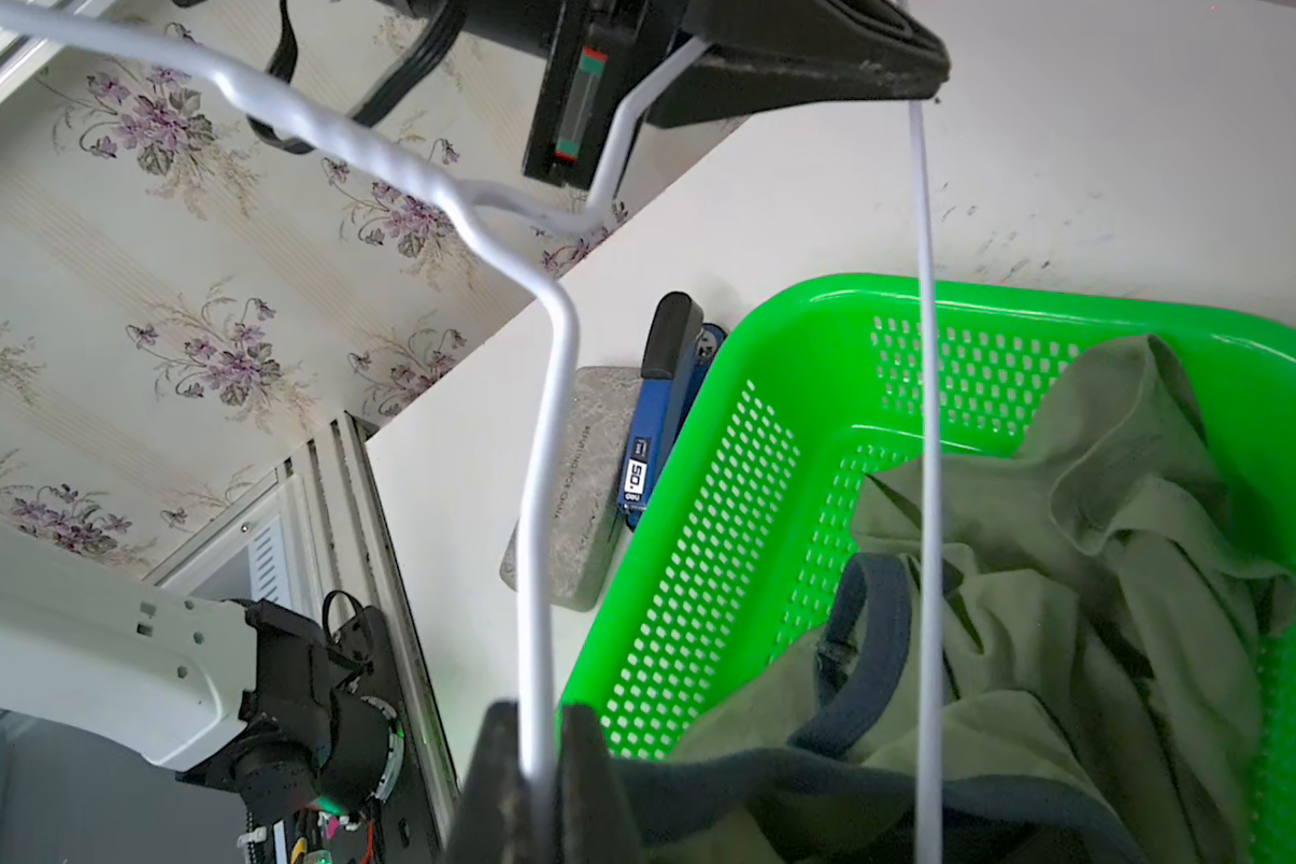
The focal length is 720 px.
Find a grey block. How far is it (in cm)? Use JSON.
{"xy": [609, 384], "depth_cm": 52.5}
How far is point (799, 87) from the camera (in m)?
0.181
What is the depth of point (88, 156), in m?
0.533
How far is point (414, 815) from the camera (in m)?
0.445
